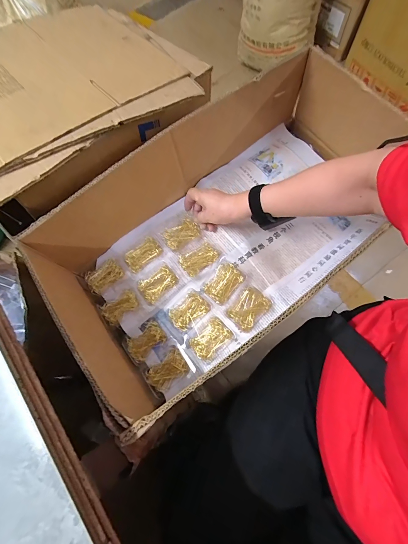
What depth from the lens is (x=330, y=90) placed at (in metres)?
0.450

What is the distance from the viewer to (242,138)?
584 millimetres

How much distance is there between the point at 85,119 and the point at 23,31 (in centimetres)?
31.6

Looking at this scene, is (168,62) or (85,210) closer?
(85,210)

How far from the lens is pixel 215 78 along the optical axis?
1549mm

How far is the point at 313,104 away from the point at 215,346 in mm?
504

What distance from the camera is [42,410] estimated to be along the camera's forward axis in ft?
0.930

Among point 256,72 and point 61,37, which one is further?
point 256,72

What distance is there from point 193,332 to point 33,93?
20.10 inches

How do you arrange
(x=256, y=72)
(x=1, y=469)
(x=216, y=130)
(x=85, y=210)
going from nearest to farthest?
(x=1, y=469), (x=85, y=210), (x=216, y=130), (x=256, y=72)

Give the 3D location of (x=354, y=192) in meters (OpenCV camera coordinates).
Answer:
(0.196, -0.103, 0.335)

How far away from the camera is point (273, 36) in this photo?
1177 millimetres

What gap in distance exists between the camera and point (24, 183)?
426 mm

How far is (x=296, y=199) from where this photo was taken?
387 millimetres

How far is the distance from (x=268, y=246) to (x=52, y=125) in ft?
1.404

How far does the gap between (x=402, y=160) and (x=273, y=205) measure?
17.7cm

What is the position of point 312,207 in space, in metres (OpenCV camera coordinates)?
(0.160, -0.094, 0.383)

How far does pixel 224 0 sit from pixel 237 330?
225.4 centimetres

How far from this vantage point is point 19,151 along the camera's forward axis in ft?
1.422

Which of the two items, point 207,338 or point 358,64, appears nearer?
point 207,338

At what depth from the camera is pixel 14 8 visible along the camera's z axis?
85.9 centimetres

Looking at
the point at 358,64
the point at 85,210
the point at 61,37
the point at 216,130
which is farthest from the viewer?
the point at 358,64

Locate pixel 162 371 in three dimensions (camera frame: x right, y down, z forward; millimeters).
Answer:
(-71, 178, 486)
